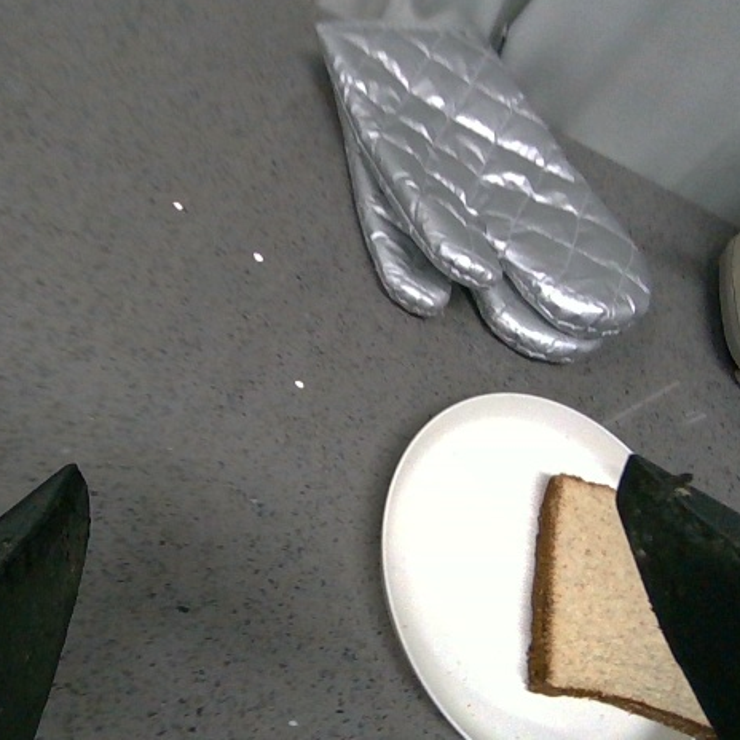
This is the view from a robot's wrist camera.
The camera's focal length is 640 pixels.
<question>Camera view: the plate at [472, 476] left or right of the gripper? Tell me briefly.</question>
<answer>Right, judging by the image.</answer>
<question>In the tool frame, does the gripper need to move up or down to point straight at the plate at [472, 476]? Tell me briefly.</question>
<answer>You'd move down.</answer>
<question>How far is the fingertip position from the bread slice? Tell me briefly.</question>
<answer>Close to 10.5 inches.</answer>
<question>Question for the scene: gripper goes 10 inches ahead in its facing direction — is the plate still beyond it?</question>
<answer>No</answer>
